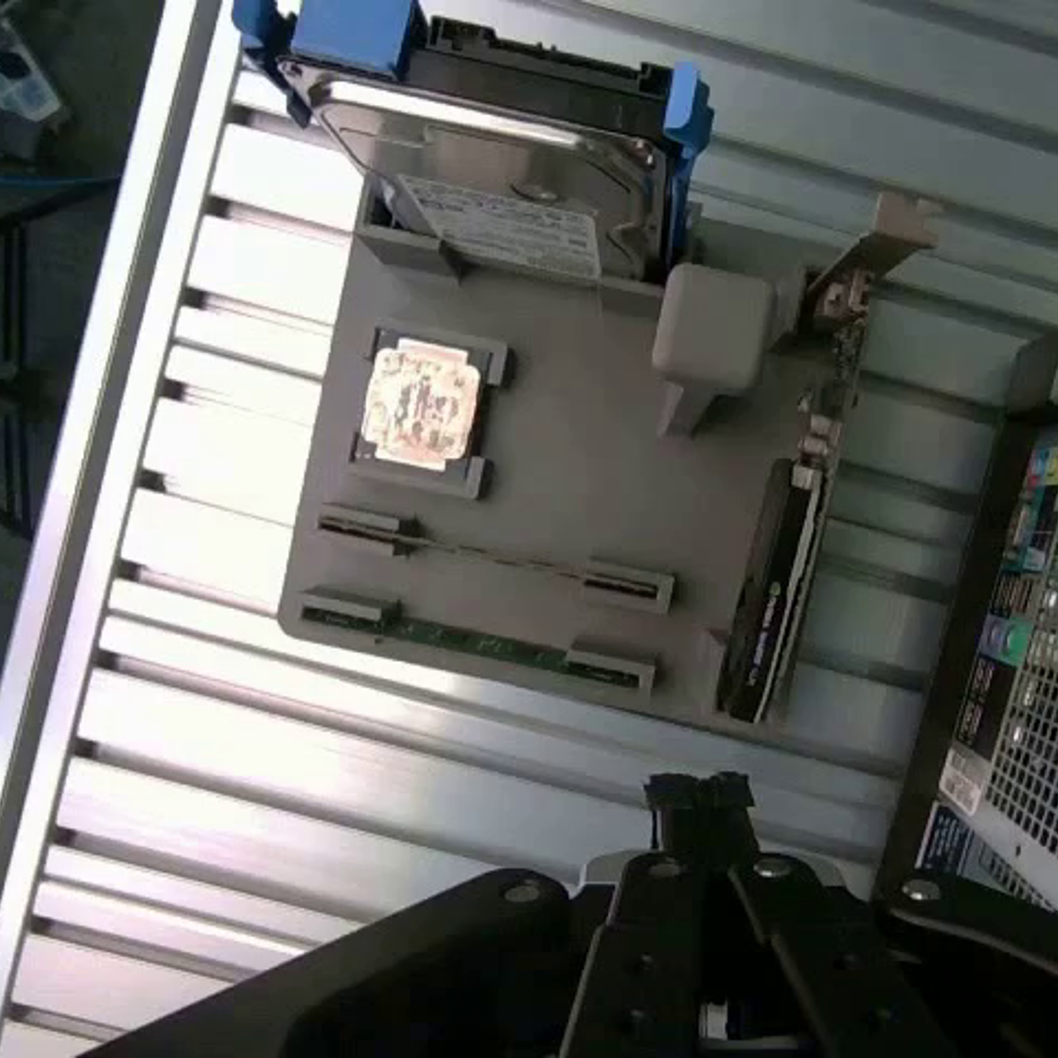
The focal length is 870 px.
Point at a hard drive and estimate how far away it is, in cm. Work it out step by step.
Position in the image: (541, 159)
Opposite edges: (305, 107), (683, 186)
Span in the image = √((683 - 305)² + (186 - 107)²) = 386 px
True span ≈ 10.2 cm
Distance from the camera = focal length × true span / span in the image = 870 × 10.2 / 386 = 23.0 cm
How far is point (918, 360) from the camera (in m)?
0.369
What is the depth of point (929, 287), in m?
0.369
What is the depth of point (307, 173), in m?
0.367
